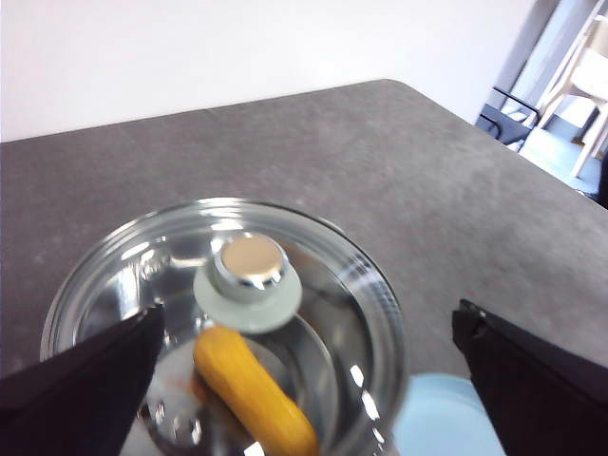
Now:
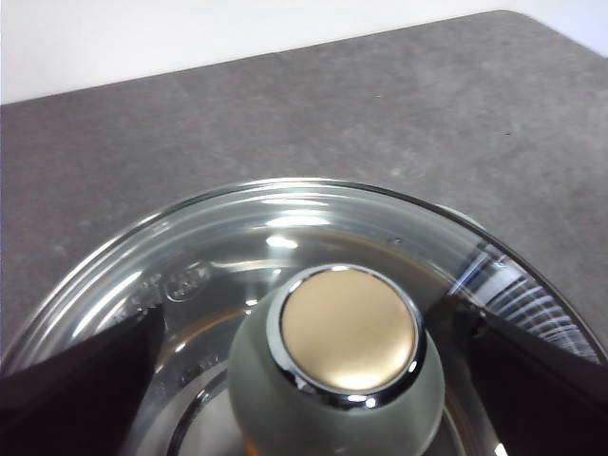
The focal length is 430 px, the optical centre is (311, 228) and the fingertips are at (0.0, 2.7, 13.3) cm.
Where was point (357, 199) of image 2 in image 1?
[264, 212]
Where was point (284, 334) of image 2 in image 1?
[224, 262]
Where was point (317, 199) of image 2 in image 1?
[238, 212]
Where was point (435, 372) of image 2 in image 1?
[294, 281]
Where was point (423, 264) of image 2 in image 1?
[302, 250]
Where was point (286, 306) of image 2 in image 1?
[224, 252]
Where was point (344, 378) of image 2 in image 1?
[250, 276]
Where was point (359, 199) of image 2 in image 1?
[265, 212]
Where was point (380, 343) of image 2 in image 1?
[266, 266]
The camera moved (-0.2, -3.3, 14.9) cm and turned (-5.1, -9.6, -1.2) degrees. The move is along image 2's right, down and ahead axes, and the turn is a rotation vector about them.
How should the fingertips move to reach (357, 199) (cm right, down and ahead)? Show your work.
In image 1: (264, 212)
Lens distortion: small
With the camera's turn undone = (264, 212) rotated by (5.1, 9.6, 1.2) degrees = (337, 173)
Disparity in y = 173 - 199 = -26 px
Pixels from centre = 173 - 228 = -55 px
Depth = (focal length * move down - pixels from centre * move ahead) / disparity = (430 * (-3.3) - (-55) * 14.9) / (-26) = (-1419 - (-819.5)) / (-26) = -599.5 / (-26) = 23.1 cm
Right of the camera = (x - centre x) * depth / focal length = (357 - 311) * 23.1 / 430 = 2.5 cm
Down from the camera = (y - centre y) * depth / focal length = (199 - 228) * 23.1 / 430 = -1.6 cm
Offset = (right, down, depth) - fingertips = (2.5, -1.6, 23.1) - (0.0, 2.7, 13.3) = (2.5, -4.3, 9.8) cm
Between the fingers? no
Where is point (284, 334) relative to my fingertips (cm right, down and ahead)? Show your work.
In image 1: (224, 262)
Lens distortion: small
With the camera's turn undone = (224, 262) rotated by (5.1, 9.6, 1.2) degrees = (297, 222)
Disparity in y = 222 - 334 = -112 px
Pixels from centre = 222 - 228 = -6 px
Depth = (focal length * move down - pixels from centre * move ahead) / disparity = (430 * (-3.3) - (-6) * 14.9) / (-112) = (-1419 - (-89.4)) / (-112) = -1329.6 / (-112) = 11.9 cm
Right of the camera = (x - centre x) * depth / focal length = (284 - 311) * 11.9 / 430 = -0.7 cm
Down from the camera = (y - centre y) * depth / focal length = (334 - 228) * 11.9 / 430 = 2.9 cm
Offset = (right, down, depth) - fingertips = (-0.7, 2.9, 11.9) - (0.0, 2.7, 13.3) = (-0.7, 0.2, -1.4) cm
Between the fingers? yes
